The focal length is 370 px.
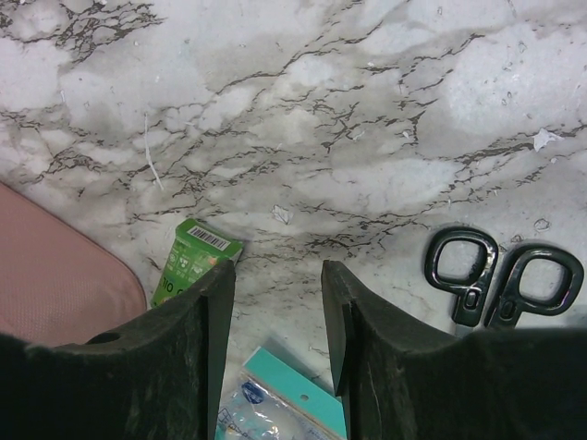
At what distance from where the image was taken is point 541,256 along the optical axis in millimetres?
158

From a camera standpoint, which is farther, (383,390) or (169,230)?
(169,230)

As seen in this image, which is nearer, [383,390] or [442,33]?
[383,390]

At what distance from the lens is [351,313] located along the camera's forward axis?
9.0 centimetres

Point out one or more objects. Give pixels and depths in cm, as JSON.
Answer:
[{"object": "green box", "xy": [193, 260], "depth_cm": 18.8}, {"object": "teal packet", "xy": [293, 392], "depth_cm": 20.8}]

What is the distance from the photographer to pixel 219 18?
0.577ft

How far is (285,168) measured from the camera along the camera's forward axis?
185 millimetres

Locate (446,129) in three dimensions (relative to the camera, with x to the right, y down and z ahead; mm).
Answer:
(68, -40, 161)

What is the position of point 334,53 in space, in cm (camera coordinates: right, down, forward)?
(1.9, -7.6, 16.6)

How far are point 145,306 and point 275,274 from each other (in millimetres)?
94

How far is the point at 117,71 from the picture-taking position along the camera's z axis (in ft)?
0.647

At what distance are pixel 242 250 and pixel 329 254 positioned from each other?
1.93 inches

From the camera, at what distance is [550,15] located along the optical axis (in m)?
0.141

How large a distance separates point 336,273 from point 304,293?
0.079 meters

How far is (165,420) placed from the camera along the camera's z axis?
6.7 centimetres

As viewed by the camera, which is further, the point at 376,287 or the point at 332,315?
the point at 376,287

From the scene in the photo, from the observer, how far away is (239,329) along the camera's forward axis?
8.54 inches

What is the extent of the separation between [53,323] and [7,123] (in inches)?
5.39
